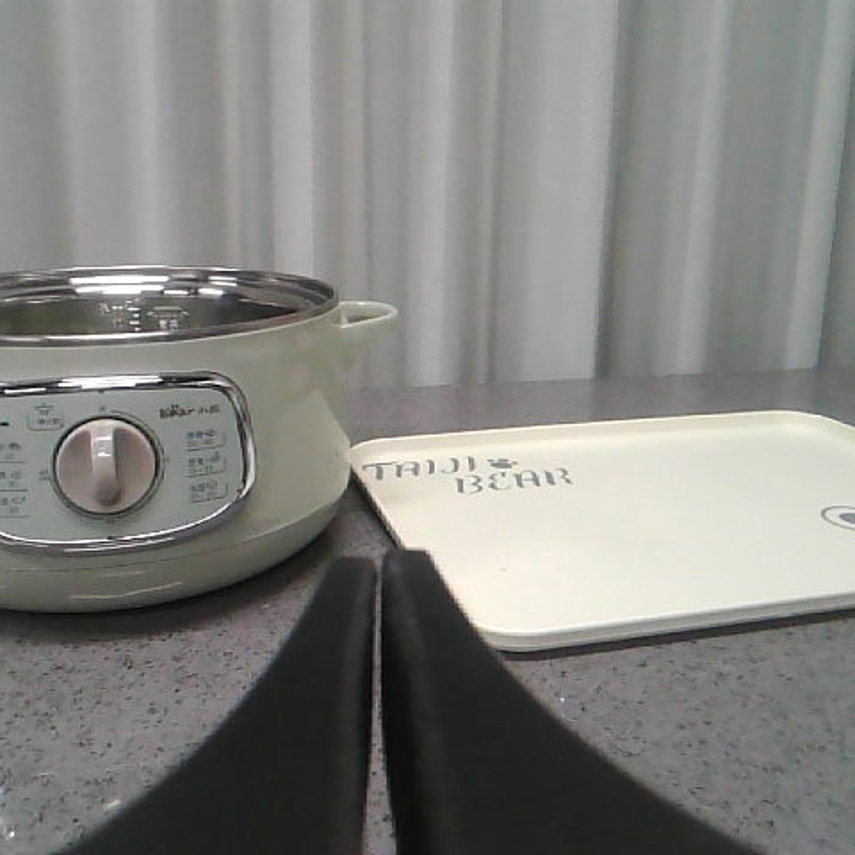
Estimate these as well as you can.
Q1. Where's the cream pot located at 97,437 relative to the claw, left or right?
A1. left

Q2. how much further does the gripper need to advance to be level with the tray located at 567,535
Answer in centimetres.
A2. ~31.7 centimetres

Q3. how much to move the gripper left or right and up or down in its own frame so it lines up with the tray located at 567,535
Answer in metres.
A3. right by 0.115 metres, down by 0.181 metres

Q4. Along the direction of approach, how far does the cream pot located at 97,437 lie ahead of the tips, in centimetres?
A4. ~21.8 centimetres

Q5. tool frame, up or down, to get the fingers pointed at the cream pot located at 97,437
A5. down

